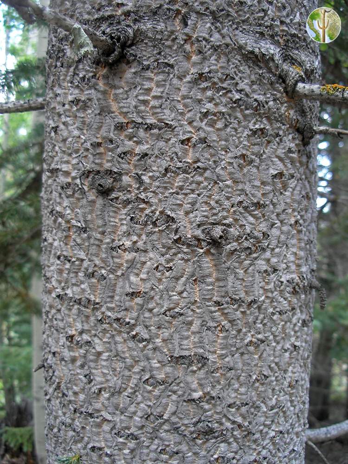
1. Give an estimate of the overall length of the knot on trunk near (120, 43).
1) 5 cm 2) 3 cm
1
